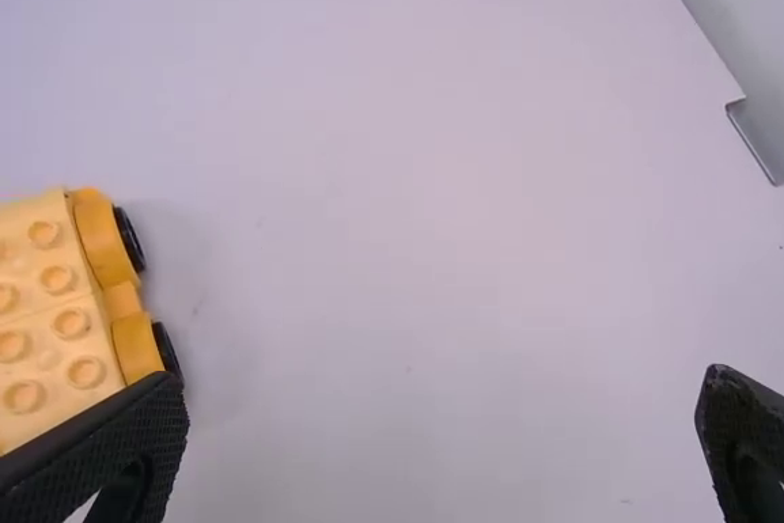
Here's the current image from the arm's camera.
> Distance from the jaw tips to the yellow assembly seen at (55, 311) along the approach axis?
Approx. 2.5 in.
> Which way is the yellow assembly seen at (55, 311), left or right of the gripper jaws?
It's left for the yellow assembly seen at (55, 311).
